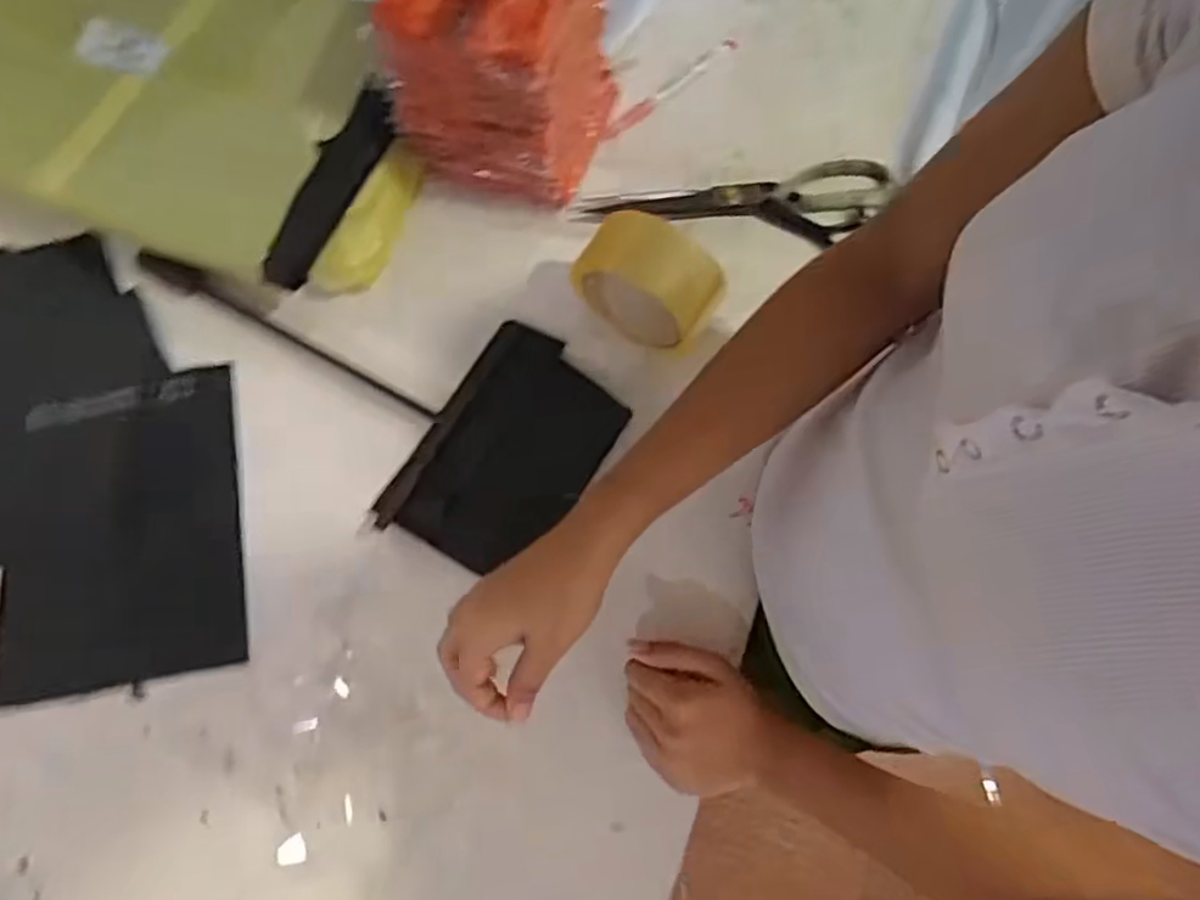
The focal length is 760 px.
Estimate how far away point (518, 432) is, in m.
0.548
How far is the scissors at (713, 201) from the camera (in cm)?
61.0
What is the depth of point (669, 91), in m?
0.650
